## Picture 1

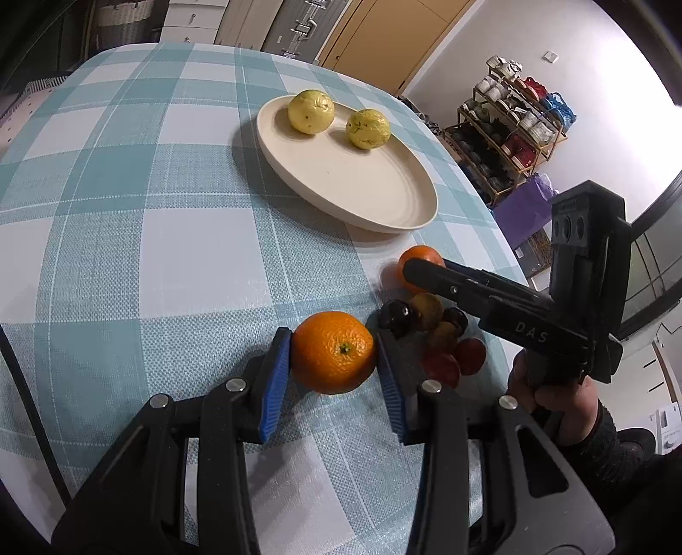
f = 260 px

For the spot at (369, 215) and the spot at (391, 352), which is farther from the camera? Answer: The spot at (369, 215)
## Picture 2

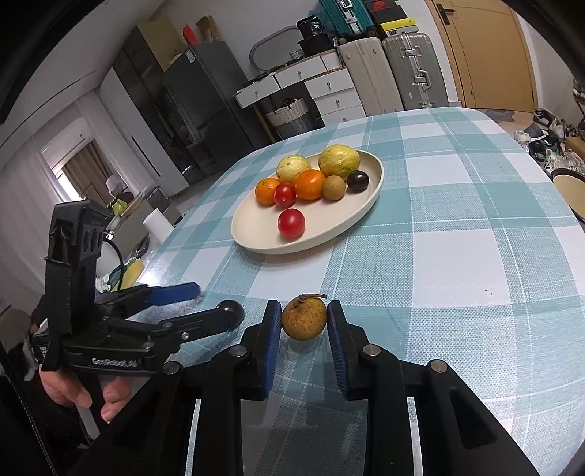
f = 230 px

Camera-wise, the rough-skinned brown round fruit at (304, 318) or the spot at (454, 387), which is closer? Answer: The spot at (454, 387)
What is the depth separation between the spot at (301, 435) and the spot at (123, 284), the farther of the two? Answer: 0.397 meters
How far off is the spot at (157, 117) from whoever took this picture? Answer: 1.893 meters
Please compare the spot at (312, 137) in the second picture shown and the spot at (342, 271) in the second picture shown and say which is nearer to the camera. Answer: The spot at (342, 271) in the second picture shown
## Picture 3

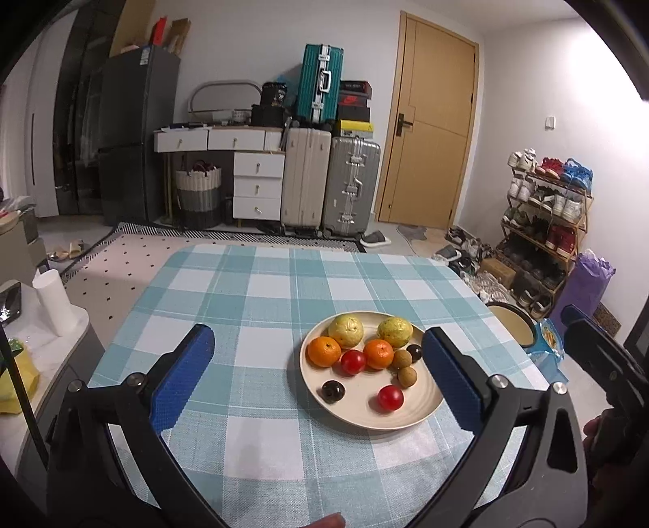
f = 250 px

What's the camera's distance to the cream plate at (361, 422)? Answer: 0.222 meters
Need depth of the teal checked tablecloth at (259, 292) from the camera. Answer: 0.428 meters
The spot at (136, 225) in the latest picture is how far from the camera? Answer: 1.558 meters
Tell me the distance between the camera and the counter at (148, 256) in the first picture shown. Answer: 0.123 meters
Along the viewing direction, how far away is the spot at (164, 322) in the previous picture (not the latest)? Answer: 0.123 meters
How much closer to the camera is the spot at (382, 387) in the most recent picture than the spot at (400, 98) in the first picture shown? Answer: 1.731 meters
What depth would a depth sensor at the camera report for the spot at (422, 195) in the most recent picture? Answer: 2.294 meters
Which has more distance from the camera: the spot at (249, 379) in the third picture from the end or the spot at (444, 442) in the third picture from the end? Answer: The spot at (249, 379) in the third picture from the end
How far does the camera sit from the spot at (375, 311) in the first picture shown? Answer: 0.179 meters
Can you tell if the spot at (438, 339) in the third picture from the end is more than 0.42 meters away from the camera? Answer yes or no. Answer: No
